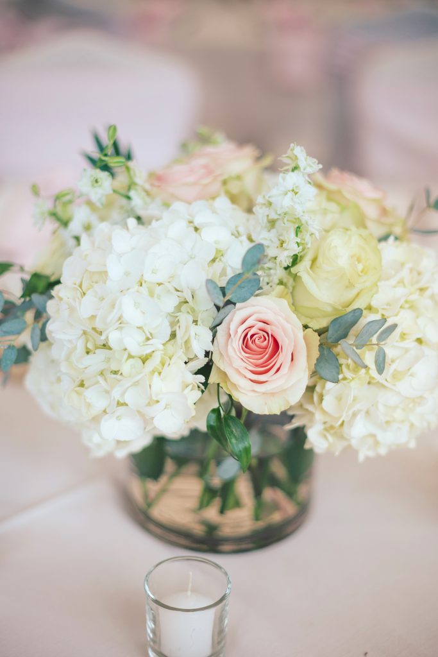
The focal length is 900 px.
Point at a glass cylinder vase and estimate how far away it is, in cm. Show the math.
Position in the image: (222, 491)
Endpoints: (131, 498), (310, 477)
Size in pixels = sqrt((310 - 131)^2 + (498 - 477)^2) = 180 px
Real size: about 13.6 cm
Depth = focal length * real size / size in pixels = 900 * 13.6 / 180 = 68.0 cm
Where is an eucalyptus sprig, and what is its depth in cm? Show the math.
Position in the image: (237, 284)
Endpoints: (210, 328), (264, 247)
Size in pixels = sqrt((264 - 210)^2 + (328 - 247)^2) = 97 px
Real size: about 5.8 cm
Depth = focal length * real size / size in pixels = 900 * 5.8 / 97 = 53.8 cm
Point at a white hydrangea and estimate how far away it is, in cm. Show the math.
Position in the image: (140, 321)
Endpoints: (84, 441), (199, 201)
Size in pixels = sqrt((199 - 84)^2 + (441 - 201)^2) = 266 px
Real size: about 16.3 cm
Depth = focal length * real size / size in pixels = 900 * 16.3 / 266 = 55.2 cm
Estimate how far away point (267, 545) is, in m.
0.681
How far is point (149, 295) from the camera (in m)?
0.542
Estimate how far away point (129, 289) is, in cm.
54.5
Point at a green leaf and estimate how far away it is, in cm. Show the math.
Position in the image: (238, 440)
Endpoints: (229, 415), (245, 471)
Size in pixels = sqrt((245 - 229)^2 + (471 - 415)^2) = 58 px
Real size: about 3.6 cm
Depth = focal length * real size / size in pixels = 900 * 3.6 / 58 = 55.9 cm
